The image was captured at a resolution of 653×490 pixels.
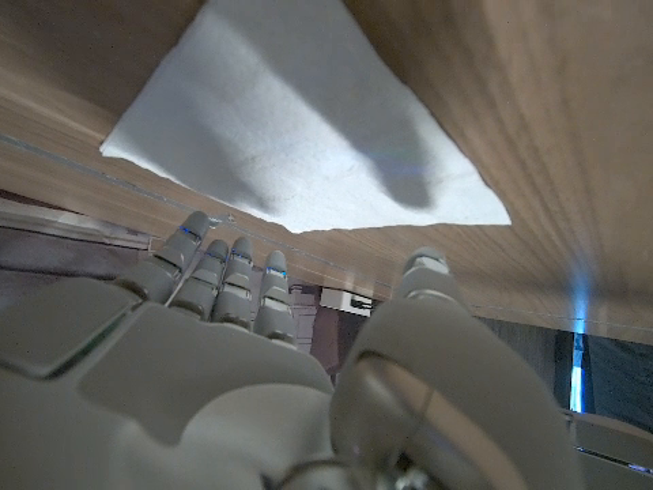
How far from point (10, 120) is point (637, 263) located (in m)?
0.353

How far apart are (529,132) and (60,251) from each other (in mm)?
532

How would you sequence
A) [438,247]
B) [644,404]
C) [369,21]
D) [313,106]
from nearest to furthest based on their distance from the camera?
1. [369,21]
2. [313,106]
3. [438,247]
4. [644,404]

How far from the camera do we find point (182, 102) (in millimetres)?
106

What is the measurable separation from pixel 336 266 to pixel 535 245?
24.4 cm

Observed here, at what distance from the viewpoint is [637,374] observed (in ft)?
2.847

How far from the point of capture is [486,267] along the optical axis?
0.888 feet

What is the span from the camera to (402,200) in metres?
0.162

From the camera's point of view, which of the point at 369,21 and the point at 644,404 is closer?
the point at 369,21

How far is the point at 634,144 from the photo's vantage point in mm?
98

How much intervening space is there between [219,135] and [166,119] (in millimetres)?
22

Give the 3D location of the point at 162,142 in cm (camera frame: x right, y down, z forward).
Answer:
(-8.0, -4.6, 13.9)

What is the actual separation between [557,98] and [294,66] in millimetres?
66

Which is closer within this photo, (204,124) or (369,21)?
(369,21)

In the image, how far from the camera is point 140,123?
0.124m

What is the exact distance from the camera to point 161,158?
0.157 metres

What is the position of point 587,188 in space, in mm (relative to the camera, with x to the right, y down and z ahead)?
(93, -19, 125)

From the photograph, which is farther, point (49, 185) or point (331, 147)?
point (49, 185)

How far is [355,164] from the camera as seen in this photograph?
0.131 m

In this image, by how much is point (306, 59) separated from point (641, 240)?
177mm

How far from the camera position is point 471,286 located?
372 millimetres

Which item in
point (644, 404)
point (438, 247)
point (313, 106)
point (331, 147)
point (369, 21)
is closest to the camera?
point (369, 21)

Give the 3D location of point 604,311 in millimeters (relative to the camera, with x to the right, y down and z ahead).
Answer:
(293, 66, 367)
